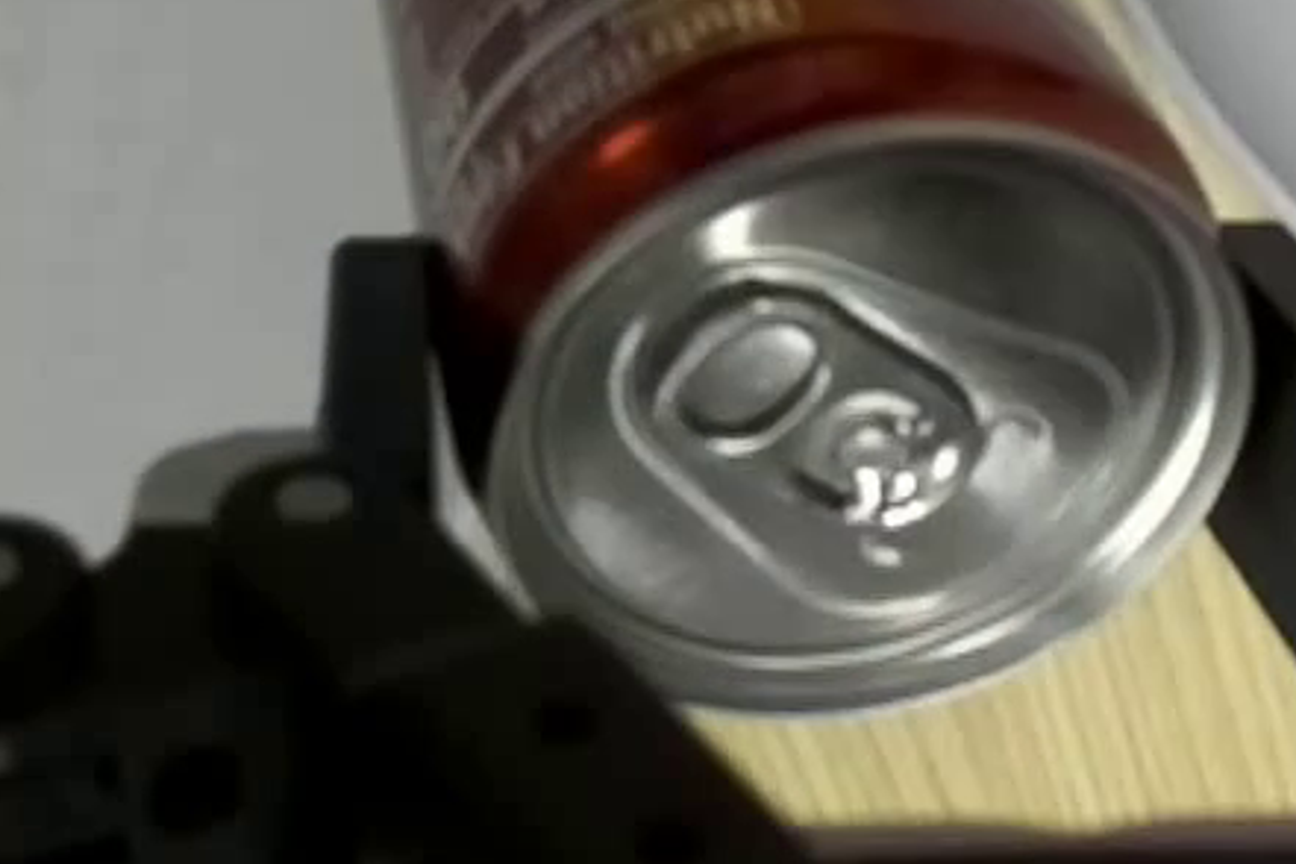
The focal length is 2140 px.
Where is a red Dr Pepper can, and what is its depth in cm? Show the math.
Pixel: (812, 192)
Edges: (428, 203), (1113, 62)
Apparent size = sqrt((1113 - 428)^2 + (203 - 62)^2) = 699 px
Real size: about 4.9 cm
Depth = focal length * real size / apparent size = 2140 * 4.9 / 699 = 15.0 cm
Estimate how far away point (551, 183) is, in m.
0.15
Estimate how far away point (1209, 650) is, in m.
0.30
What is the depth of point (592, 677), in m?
0.10
